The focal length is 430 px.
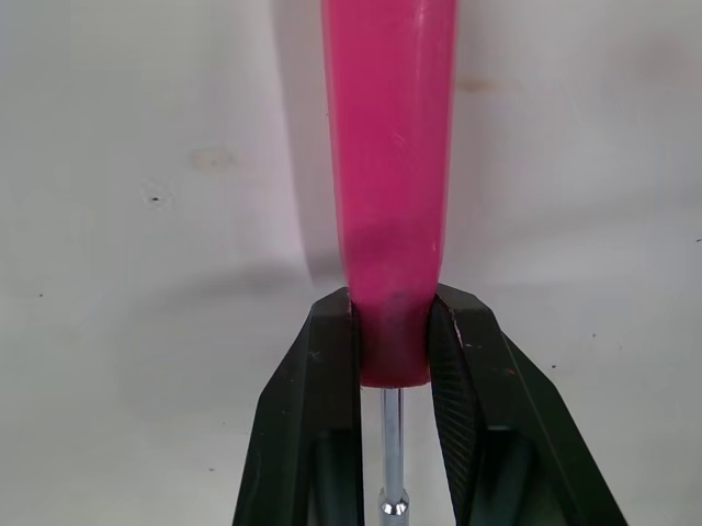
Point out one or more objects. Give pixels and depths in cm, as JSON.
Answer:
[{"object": "metal shaft", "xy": [391, 459], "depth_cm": 11.1}]

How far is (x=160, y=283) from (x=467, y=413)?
0.249 ft

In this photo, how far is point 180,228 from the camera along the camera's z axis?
0.315 feet

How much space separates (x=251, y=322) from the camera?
10.7cm

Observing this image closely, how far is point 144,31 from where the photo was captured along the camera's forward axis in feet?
0.252

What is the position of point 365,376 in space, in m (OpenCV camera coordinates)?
(0.003, 0.024, 0.093)

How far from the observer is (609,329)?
110mm

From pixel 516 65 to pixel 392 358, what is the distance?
0.200ft

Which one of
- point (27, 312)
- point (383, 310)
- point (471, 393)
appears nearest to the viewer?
point (471, 393)

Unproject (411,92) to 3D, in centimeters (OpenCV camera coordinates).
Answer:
(1.0, -2.8, 7.0)

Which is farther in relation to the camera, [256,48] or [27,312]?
[27,312]

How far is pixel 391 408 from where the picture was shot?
104mm

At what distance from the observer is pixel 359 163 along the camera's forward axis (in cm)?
7.5

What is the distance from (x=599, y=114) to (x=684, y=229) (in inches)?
1.45

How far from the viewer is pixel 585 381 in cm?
11.9

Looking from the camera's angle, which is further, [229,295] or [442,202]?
[229,295]

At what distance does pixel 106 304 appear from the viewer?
0.345 feet

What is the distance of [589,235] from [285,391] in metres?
0.076
